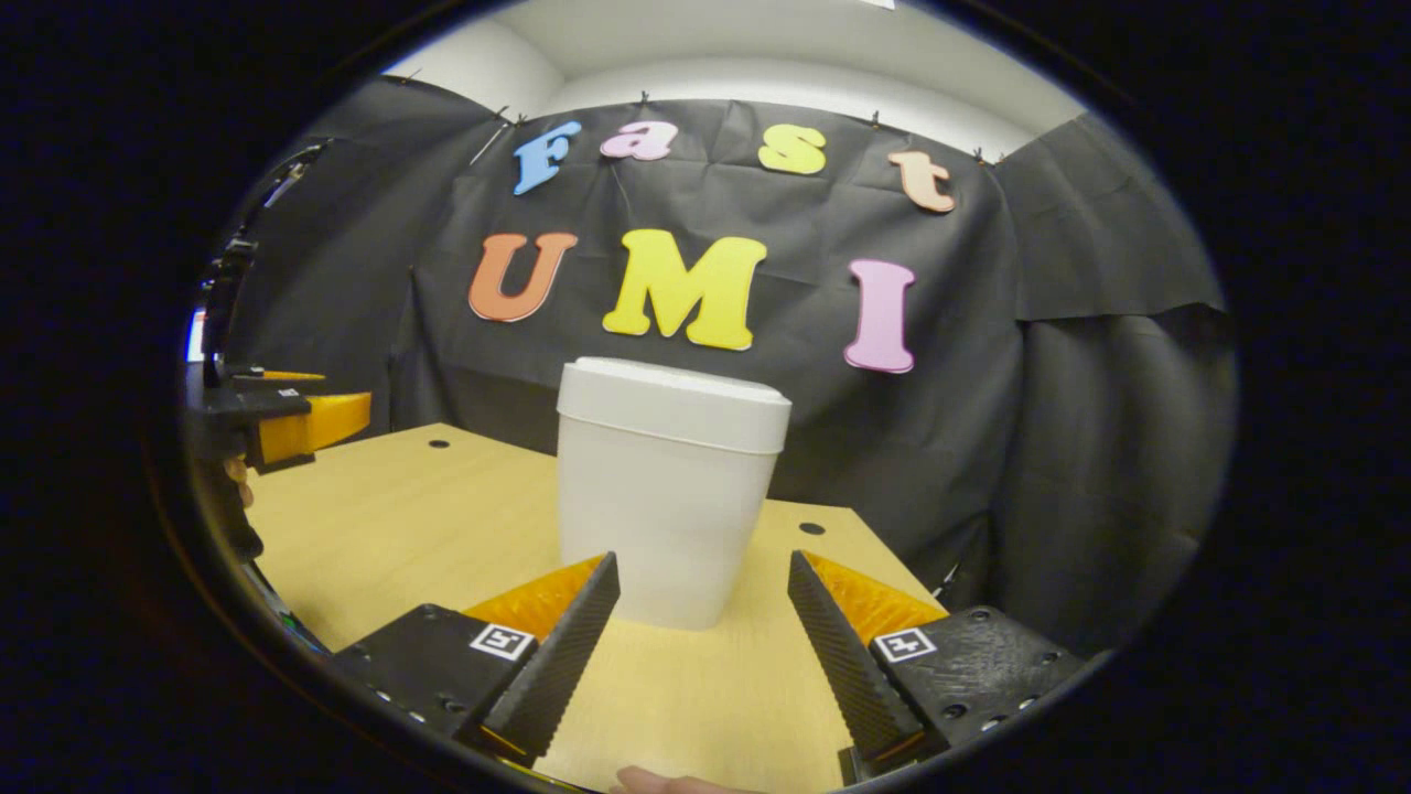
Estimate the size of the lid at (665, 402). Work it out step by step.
True size: about 19.1 cm
Edge pixels: (562, 383), (786, 424)
Size in pixels = sqrt((786 - 562)^2 + (424 - 383)^2) = 228 px
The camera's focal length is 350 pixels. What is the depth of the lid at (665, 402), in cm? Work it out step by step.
Distance from the camera = focal length * true size / size in pixels = 350 * 19.1 / 228 = 29.3 cm
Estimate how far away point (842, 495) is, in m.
0.774
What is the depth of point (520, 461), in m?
0.727
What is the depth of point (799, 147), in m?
0.716
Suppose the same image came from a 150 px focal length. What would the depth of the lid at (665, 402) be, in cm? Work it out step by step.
Distance from the camera = focal length * true size / size in pixels = 150 * 19.1 / 228 = 12.6 cm
